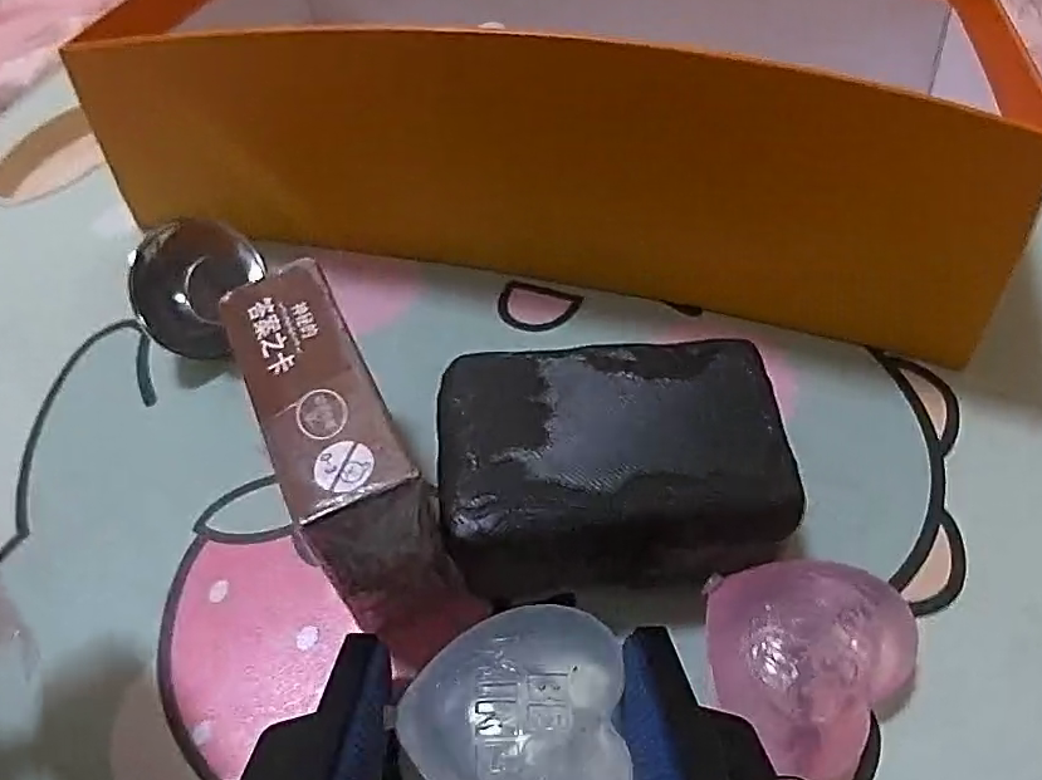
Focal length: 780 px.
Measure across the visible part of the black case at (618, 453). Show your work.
Actual size ≈ 4.1 cm
Opposite edges: (612, 345), (627, 584)
Size in the image = √((627 - 612)² + (584 - 345)²) = 239 px
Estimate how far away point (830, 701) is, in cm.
11.0
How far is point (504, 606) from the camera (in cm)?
13.4
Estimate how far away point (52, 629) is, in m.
0.139
